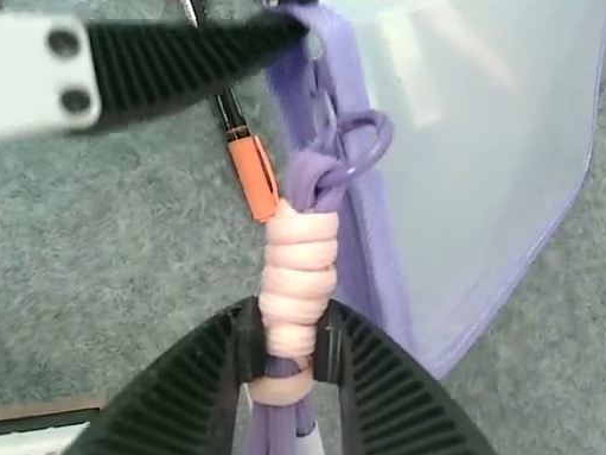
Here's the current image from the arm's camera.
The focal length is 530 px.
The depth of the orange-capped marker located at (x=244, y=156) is 10.0 inches.
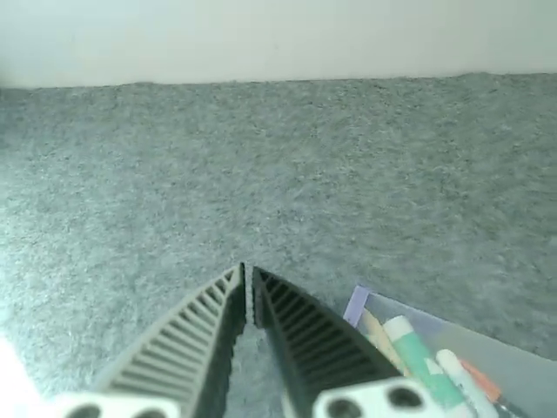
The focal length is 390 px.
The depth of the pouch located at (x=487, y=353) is 10.6 inches.
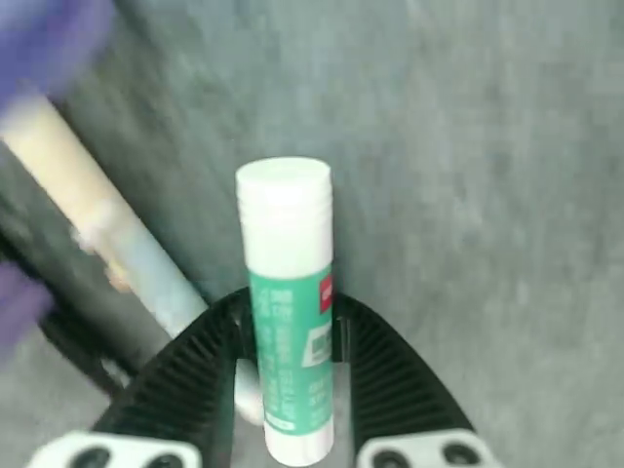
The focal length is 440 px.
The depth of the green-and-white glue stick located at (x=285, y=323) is 4.1 inches.
